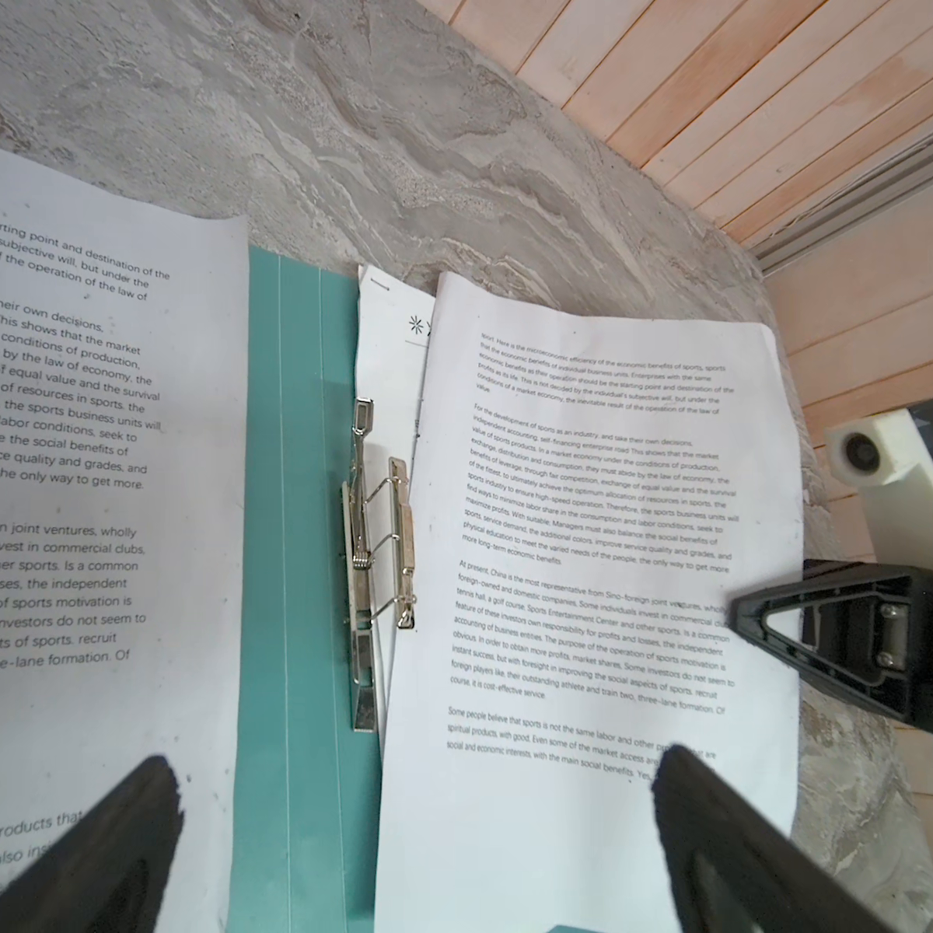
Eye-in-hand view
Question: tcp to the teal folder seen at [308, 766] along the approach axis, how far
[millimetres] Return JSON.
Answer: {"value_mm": 71}

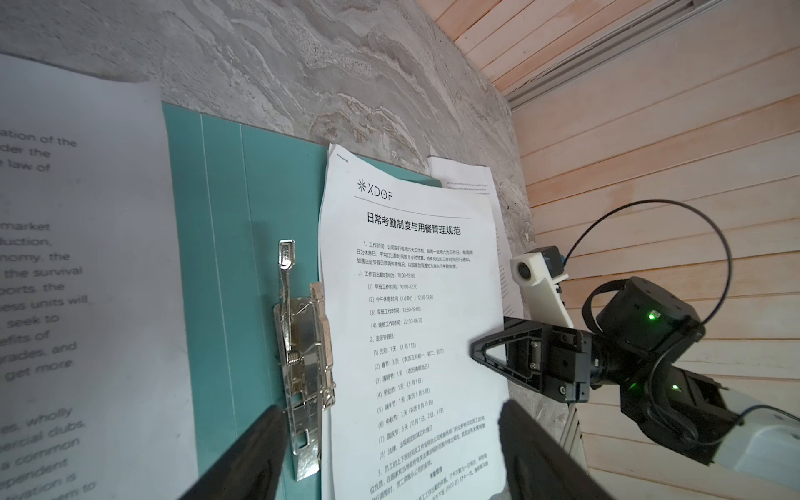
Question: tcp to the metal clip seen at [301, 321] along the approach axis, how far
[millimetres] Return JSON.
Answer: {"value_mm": 75}

